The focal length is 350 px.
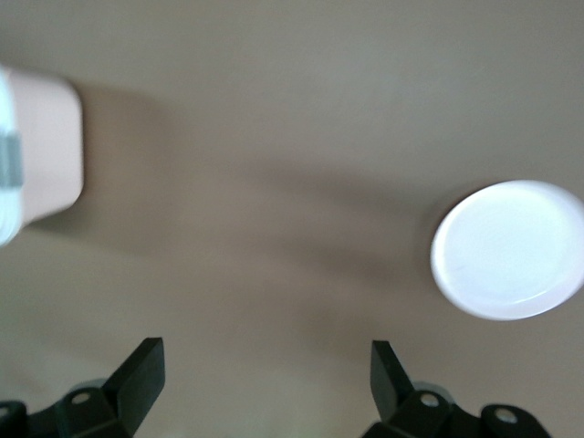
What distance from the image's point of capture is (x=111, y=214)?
57.1 centimetres

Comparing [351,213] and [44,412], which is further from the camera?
[351,213]

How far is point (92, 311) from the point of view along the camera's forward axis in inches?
24.80

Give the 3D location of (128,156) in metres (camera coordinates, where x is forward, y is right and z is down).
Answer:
(0.538, -0.254, -0.098)

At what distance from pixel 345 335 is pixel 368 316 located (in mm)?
49

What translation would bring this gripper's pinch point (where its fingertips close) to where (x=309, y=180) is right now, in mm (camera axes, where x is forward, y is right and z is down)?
(329, 32, -116)

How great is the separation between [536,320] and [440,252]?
166 millimetres

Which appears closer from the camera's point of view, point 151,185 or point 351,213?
point 351,213

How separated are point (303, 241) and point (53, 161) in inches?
14.34

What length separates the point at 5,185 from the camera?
40.7 centimetres

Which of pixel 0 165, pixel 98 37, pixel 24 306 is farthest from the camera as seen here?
pixel 24 306

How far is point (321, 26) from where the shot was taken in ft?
1.445

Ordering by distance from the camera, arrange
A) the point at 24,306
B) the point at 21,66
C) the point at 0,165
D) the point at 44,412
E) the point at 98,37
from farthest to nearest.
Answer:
the point at 24,306
the point at 21,66
the point at 98,37
the point at 0,165
the point at 44,412

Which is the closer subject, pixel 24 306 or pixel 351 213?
pixel 351 213

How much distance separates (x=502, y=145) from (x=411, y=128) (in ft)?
0.366

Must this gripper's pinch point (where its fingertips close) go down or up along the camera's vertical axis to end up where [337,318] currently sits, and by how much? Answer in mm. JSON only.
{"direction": "down", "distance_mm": 91}

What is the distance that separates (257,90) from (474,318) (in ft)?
1.440

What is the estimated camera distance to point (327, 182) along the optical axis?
0.489 meters

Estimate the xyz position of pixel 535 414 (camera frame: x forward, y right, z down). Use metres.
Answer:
(0.515, 0.354, 0.286)

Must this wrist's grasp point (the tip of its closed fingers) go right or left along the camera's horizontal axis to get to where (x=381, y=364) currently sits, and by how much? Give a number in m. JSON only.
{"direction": "right", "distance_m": 0.043}

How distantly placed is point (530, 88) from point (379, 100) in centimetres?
17.5

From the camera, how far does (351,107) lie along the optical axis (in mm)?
457

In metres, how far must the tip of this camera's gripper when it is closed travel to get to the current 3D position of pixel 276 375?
0.468

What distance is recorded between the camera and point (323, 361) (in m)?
0.563

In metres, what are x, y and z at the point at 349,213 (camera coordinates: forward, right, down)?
(0.494, 0.076, -0.010)

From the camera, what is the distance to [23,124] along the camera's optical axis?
1.371ft

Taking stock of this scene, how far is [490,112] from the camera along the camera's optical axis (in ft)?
1.404
